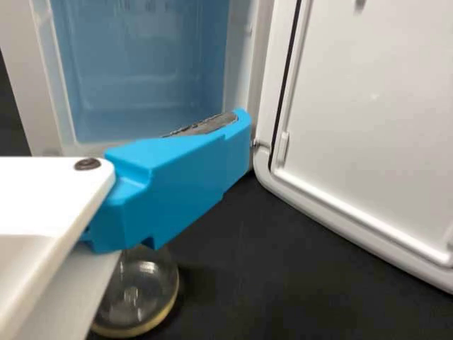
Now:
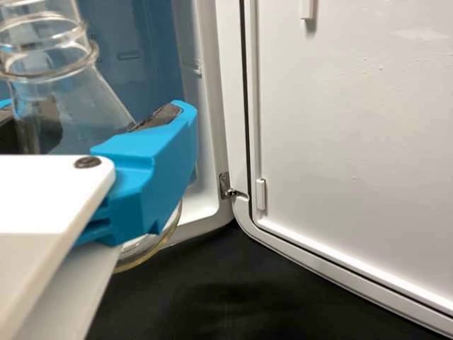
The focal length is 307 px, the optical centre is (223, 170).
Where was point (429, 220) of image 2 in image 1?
[423, 179]
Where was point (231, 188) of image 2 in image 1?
[255, 141]
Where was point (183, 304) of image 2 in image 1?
[205, 227]
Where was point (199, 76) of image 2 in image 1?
[249, 34]
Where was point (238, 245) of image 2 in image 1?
[252, 191]
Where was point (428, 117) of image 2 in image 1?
[441, 94]
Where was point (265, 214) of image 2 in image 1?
[283, 165]
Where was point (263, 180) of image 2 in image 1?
[287, 134]
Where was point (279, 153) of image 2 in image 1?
[307, 113]
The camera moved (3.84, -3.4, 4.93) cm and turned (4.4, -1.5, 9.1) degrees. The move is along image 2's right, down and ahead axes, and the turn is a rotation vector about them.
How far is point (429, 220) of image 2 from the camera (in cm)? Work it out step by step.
Same point in image 1: (423, 179)
Lens distortion: small
Without the rotation = (423, 179) rotated by (-4.4, 1.5, -9.1) degrees = (436, 170)
Parallax in y = 170 - 220 = -50 px
Pixels from centre = 170 - 170 = 0 px
Depth = (focal length * move down - pixels from centre * move ahead) / parallax = (307 * (-3.4) - 0 * 4.93) / (-50) = (-1043.8 - 0) / (-50) = -1043.8 / (-50) = 20.9 cm
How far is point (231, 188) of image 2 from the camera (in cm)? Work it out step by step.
Same point in image 1: (255, 141)
Lens distortion: small
Without the rotation = (255, 141) rotated by (-4.4, 1.5, -9.1) degrees = (260, 159)
Parallax in x = 260 - 231 = 29 px
Pixels from centre = 260 - 223 = 37 px
Depth = (focal length * move right - pixels from centre * move ahead) / parallax = (307 * 3.84 - 37 * 4.93) / 29 = (1178.88 - 182.41) / 29 = 996.47 / 29 = 34.4 cm
